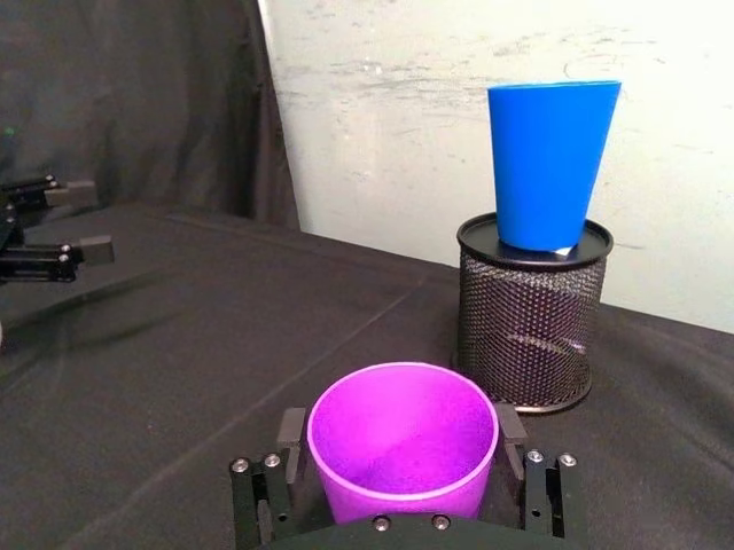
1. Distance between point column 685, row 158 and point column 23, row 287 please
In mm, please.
743 millimetres.
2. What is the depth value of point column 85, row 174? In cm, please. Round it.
74 centimetres.
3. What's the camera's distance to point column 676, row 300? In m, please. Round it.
0.57 metres.
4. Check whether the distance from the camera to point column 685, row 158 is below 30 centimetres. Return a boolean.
False
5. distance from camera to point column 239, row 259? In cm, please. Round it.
51 centimetres.
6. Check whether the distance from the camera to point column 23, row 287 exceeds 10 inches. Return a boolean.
True
